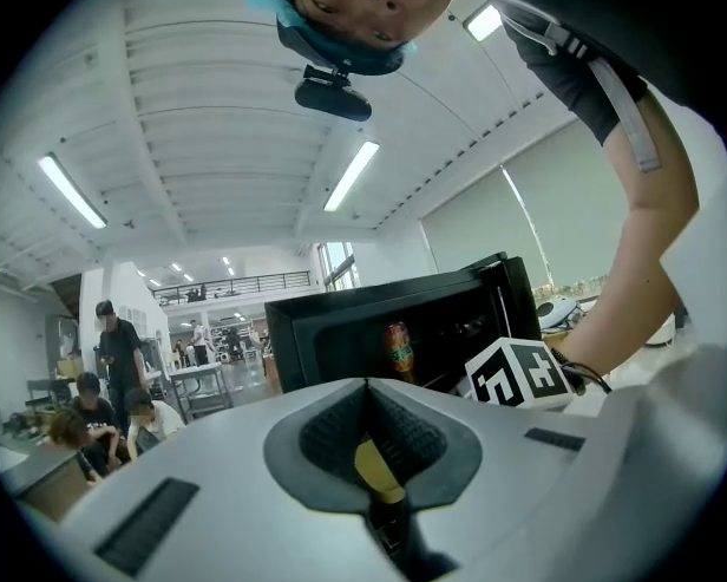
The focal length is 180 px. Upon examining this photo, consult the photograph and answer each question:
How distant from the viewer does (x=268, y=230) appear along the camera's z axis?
11.052ft

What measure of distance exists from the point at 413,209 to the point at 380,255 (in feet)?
4.600

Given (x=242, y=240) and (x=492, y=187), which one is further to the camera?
(x=242, y=240)

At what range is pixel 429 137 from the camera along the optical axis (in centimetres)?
210.1

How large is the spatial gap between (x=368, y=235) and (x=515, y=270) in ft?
14.180

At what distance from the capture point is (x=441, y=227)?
3173 millimetres

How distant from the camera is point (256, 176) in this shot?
214.9cm

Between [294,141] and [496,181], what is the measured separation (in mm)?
3071

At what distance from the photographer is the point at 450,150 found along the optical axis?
2.359 meters

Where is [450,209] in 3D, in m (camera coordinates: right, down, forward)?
(1.609, -1.531, 2.965)

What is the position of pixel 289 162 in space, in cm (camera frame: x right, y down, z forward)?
(-105.0, -183.0, 212.3)

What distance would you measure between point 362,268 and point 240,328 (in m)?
3.600

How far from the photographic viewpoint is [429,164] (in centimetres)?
265.4

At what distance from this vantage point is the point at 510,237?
2.330 m

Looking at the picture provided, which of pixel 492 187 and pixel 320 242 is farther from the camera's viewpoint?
pixel 320 242

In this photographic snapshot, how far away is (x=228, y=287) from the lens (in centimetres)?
398.1

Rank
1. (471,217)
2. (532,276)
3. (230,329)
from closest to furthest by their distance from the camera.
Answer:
1. (532,276)
2. (471,217)
3. (230,329)

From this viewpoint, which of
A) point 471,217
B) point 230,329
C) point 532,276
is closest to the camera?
point 532,276

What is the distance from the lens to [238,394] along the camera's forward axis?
2.873 m

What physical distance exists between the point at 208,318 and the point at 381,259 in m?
4.592

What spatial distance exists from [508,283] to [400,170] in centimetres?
320.2

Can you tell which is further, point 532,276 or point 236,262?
point 236,262

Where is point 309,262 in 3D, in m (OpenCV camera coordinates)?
(-1.496, -0.793, 4.830)
